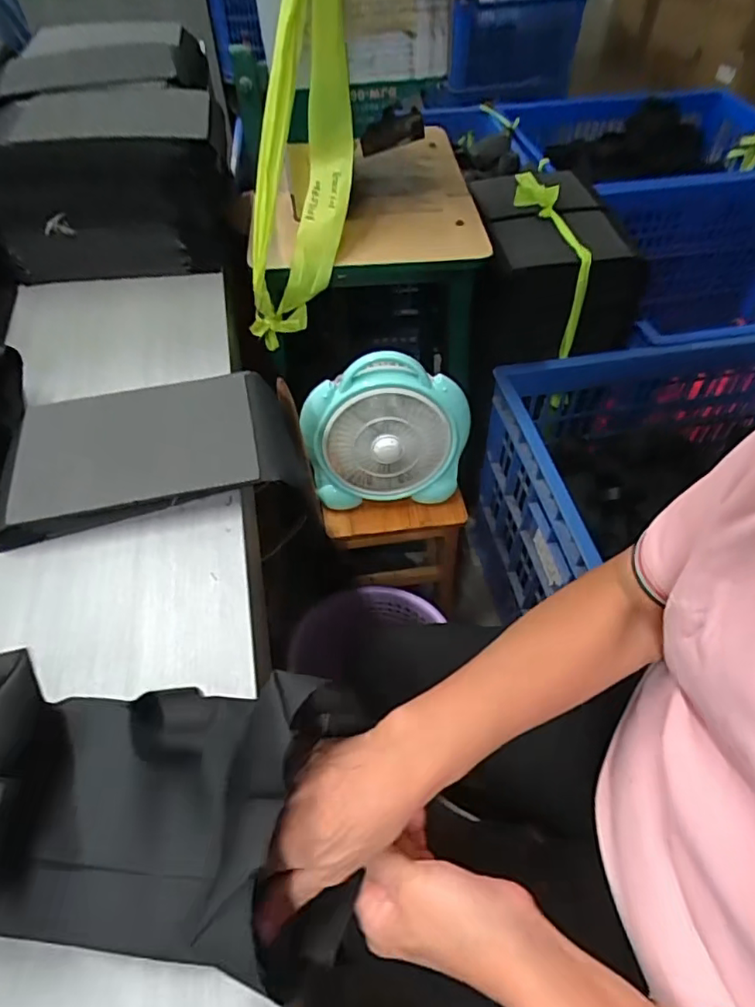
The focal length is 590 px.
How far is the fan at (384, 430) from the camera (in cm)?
86.5
